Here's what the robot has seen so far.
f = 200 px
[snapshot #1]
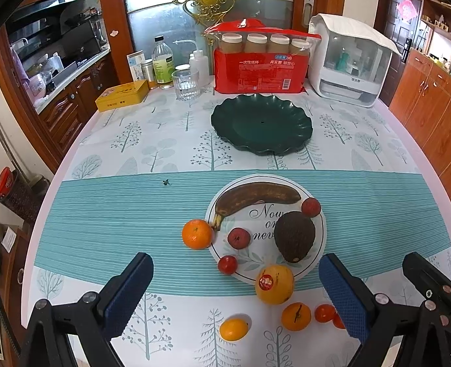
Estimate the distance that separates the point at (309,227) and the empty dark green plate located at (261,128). 279mm
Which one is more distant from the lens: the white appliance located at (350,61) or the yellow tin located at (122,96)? The yellow tin
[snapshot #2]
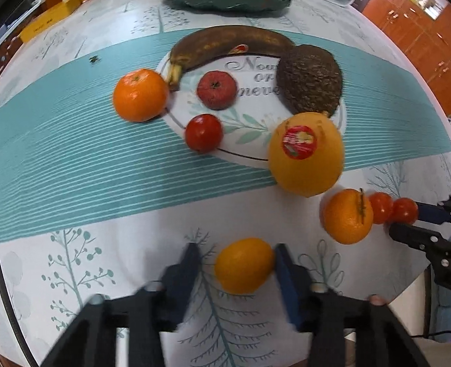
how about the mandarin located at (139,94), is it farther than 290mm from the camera No
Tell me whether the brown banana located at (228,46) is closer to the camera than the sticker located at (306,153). No
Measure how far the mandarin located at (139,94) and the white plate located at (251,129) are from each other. 91mm
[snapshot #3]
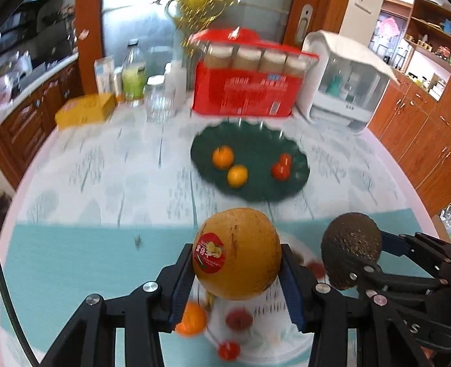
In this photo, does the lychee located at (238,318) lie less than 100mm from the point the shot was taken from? No
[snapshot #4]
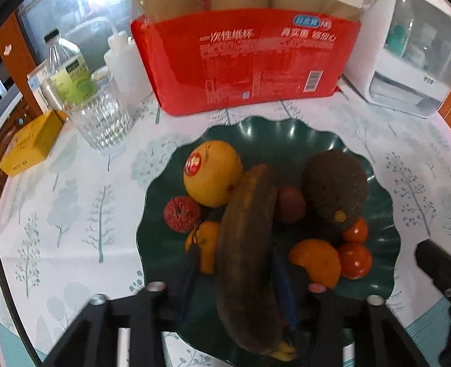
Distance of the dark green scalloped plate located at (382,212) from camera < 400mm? Yes
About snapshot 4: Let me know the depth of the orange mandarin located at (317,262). 121mm
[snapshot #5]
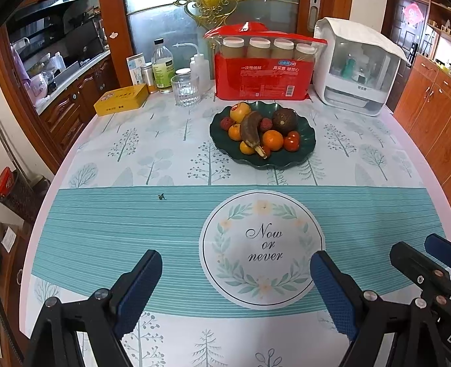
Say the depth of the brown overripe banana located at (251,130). 375mm
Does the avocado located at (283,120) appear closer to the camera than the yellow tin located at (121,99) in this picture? Yes
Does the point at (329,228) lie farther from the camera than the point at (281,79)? No
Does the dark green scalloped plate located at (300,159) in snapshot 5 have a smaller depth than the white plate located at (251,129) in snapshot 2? No
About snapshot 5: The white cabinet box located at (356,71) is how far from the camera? 451mm
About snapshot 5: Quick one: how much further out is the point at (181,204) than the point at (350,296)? 290mm
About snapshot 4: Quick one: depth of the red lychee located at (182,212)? 157mm
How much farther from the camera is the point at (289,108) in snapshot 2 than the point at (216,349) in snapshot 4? 56mm
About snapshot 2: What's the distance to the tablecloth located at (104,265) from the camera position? 115mm
